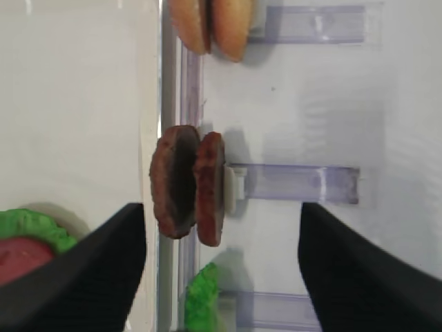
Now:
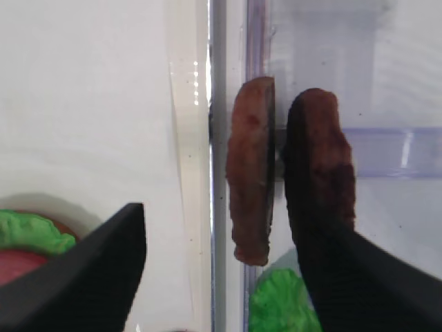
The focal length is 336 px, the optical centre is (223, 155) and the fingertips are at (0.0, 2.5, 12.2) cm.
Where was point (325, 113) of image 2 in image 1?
[207, 142]
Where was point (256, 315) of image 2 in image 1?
[191, 303]
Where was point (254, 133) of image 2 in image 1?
[164, 150]
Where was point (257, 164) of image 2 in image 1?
[164, 167]
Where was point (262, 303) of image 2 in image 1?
[196, 294]
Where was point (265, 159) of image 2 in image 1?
[171, 165]
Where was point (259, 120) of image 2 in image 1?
[169, 143]
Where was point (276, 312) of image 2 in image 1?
[206, 301]
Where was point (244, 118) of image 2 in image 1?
[161, 143]
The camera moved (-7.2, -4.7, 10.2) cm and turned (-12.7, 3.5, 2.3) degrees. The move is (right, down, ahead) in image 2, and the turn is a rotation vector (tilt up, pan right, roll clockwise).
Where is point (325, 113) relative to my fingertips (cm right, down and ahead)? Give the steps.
Match in image 1: (207, 142)
Lens distortion: small
Without the rotation = (207, 142) rotated by (12.7, -3.5, -2.3) degrees = (183, 66)
Shift in x = 183 - 325 = -142 px
Pixels from centre = 183 - 223 = -40 px
Depth = (focal length · move right - pixels from centre · move ahead) / shift = (336 · (-7.2) - (-40) · 10.2) / (-142) = (-2419.2 - (-408)) / (-142) = -2011.2 / (-142) = 14.2 cm
Right of the camera = (x - centre x) · depth / focal length = (325 - 223) · 14.2 / 336 = 4.3 cm
Down from the camera = (y - centre y) · depth / focal length = (113 - 155) · 14.2 / 336 = -1.8 cm
Offset = (right, down, depth) - fingertips = (4.3, -1.8, 14.2) - (0.0, 2.5, 12.2) = (4.3, -4.3, 2.0) cm
Between the fingers? no
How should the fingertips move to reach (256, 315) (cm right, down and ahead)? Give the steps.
Match in image 1: (191, 303)
Lens distortion: small
Without the rotation = (191, 303) rotated by (12.7, -3.5, -2.3) degrees = (177, 223)
Shift in y = 223 - 315 = -92 px
Pixels from centre = 223 - 155 = 68 px
Depth = (focal length · move down - pixels from centre · move ahead) / shift = (336 · (-4.7) - 68 · 10.2) / (-92) = (-1579.2 - 693.6) / (-92) = -2272.8 / (-92) = 24.7 cm
Right of the camera ≈ 2.4 cm
Down from the camera ≈ 11.6 cm
Offset = (right, down, depth) - fingertips = (2.4, 11.6, 24.7) - (0.0, 2.5, 12.2) = (2.4, 9.1, 12.5) cm
Between the fingers? no
